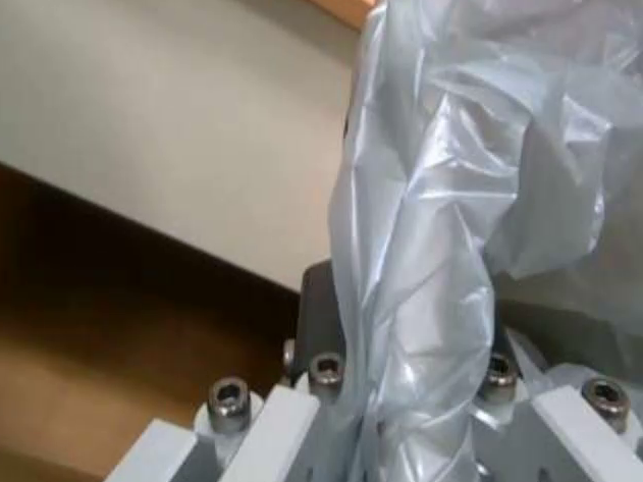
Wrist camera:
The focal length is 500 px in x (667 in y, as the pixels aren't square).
**Question:** How far does the camera sit from point (186, 77) in meters? Number only.
**Answer:** 0.29

**Question:** Is point (319, 22) in excess of 0.48 m from the lens?
**Answer:** No

**Question:** how much further back is point (50, 264) compared to point (290, 93)
I need it in meters. Number only.
**Answer:** 0.26

**Question:** depth check: point (77, 463) beyond point (279, 247)?
**Answer:** Yes

**Question:** Under 0.04 m from the camera, point (263, 469)?
**Answer:** No

